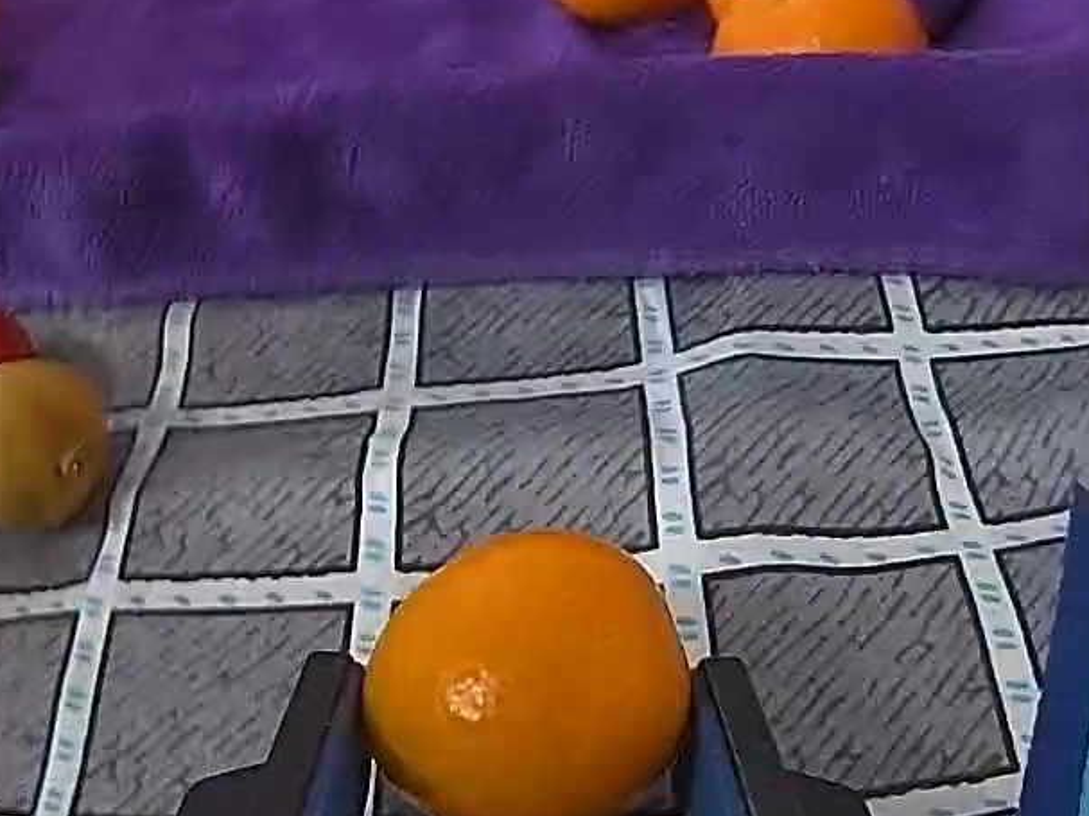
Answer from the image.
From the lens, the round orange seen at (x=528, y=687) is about ten centimetres away.
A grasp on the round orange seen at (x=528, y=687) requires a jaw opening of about three centimetres.
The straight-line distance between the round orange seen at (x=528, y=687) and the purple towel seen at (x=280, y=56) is nineteen centimetres.
